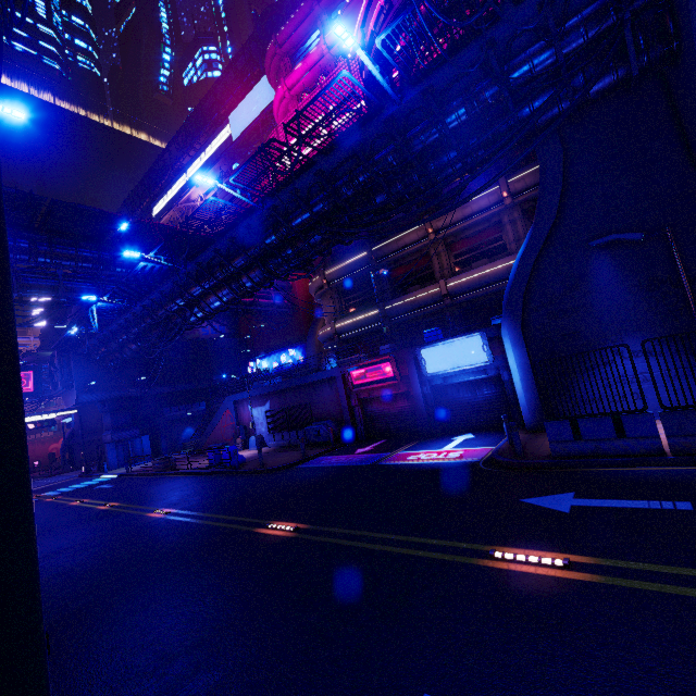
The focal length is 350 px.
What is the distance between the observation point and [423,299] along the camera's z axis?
2438 cm

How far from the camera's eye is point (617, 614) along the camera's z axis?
13.8 feet

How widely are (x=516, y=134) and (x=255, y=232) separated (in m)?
12.5

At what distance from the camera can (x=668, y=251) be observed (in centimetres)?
1152

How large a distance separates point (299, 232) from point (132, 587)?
14.8 meters

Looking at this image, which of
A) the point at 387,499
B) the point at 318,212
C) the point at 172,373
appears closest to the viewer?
the point at 387,499

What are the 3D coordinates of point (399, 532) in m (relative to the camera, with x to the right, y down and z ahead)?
(1.14, 4.08, 7.71)

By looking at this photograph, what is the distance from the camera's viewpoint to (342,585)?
6074mm

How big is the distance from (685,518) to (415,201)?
12169 millimetres

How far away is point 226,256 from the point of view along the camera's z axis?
19.4m

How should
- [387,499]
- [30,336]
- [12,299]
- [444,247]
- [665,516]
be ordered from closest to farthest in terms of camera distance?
[12,299]
[665,516]
[387,499]
[444,247]
[30,336]

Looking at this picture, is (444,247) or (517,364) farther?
(444,247)

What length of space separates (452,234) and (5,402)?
25311 mm

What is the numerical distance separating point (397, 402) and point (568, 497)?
13392 millimetres

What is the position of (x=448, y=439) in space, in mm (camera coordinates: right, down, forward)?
(4797, 4382, 16594)

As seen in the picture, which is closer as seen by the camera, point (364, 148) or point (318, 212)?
point (364, 148)

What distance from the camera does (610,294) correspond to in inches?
492

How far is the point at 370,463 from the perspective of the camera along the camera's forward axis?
49.2ft

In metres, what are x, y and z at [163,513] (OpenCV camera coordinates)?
(-7.26, 6.53, 13.70)

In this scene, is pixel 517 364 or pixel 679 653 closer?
pixel 679 653

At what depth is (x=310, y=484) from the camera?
1357 centimetres

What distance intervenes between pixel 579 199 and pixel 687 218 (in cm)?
322

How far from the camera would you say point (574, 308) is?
13.2 meters
